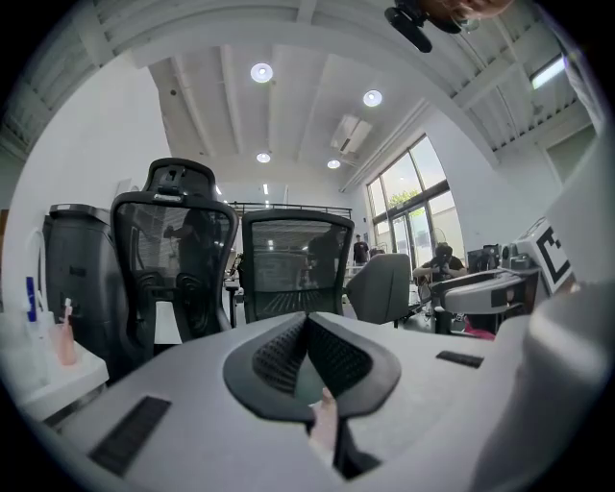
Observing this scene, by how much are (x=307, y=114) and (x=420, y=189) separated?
14.807 ft

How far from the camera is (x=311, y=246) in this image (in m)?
0.60

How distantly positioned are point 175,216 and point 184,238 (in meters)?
0.09

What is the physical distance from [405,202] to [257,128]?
605.5 cm

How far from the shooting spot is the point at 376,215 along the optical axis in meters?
5.98

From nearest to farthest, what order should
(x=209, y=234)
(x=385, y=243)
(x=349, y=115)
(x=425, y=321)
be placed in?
(x=209, y=234) < (x=425, y=321) < (x=349, y=115) < (x=385, y=243)

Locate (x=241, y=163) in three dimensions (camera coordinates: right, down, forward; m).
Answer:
(-2.894, -3.481, 5.613)

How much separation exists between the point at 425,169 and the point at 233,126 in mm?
6628

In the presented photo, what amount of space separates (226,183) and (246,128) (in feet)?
8.04

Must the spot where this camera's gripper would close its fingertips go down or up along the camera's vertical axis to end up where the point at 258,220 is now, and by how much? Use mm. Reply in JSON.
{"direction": "up", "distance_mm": 134}

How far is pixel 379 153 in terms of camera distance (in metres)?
4.59

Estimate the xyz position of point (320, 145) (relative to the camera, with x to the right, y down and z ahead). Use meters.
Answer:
(0.549, -4.000, 5.295)

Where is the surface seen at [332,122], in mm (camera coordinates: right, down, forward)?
(878, -4244, 4203)

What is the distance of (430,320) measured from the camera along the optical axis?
1398 mm

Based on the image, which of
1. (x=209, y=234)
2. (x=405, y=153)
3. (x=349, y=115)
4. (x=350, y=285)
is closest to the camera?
(x=209, y=234)

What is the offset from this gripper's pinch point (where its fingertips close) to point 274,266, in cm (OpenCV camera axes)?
(-14.3, 4.7, 47.2)

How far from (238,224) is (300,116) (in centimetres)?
559.4

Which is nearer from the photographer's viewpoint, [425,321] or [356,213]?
[425,321]

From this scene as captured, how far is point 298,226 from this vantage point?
56.1 centimetres

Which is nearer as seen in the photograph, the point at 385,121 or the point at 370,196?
the point at 385,121

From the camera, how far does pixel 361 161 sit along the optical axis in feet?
18.29

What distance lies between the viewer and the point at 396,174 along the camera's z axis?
4662 mm

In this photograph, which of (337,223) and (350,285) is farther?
(350,285)

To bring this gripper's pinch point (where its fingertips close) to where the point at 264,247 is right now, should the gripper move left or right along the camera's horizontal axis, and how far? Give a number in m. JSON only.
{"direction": "left", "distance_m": 0.174}

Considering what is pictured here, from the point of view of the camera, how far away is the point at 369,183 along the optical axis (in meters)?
6.19

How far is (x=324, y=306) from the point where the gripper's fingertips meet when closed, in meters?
0.62

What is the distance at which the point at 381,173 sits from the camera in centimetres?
538.7
